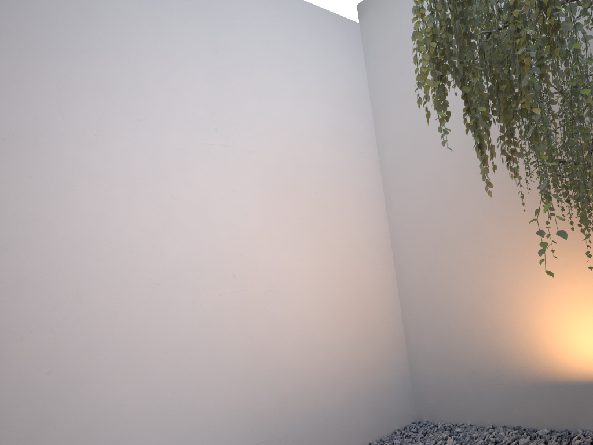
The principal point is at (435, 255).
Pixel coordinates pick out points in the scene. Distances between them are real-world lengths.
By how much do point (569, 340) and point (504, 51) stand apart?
6.35ft

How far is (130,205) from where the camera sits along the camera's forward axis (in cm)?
247

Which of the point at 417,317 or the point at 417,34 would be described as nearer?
the point at 417,34

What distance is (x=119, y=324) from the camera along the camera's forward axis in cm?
235

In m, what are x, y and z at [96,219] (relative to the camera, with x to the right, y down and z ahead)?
(-1.63, -0.17, 2.35)

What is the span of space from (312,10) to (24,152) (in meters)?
2.18

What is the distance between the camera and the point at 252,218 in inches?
117

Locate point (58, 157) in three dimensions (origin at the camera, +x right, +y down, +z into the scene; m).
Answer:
(-1.76, -0.46, 2.27)

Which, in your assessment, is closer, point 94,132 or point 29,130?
point 29,130

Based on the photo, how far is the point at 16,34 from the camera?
2.22 meters

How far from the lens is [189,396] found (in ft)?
8.32

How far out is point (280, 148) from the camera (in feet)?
10.5

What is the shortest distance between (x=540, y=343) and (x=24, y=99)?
2966 mm

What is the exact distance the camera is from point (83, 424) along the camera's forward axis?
2177mm

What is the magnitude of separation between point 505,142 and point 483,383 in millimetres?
2050

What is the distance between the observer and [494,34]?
1484 mm

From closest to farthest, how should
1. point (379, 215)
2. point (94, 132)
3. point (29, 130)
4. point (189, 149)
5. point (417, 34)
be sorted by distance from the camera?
point (417, 34)
point (29, 130)
point (94, 132)
point (189, 149)
point (379, 215)

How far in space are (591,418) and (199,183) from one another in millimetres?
2659

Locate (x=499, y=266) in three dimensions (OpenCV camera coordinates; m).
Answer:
(0.44, 0.07, 3.22)

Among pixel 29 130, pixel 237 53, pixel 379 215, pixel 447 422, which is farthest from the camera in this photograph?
pixel 379 215

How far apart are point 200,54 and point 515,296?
8.01ft

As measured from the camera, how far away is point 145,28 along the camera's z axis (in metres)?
2.67

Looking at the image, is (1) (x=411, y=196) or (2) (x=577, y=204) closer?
(2) (x=577, y=204)
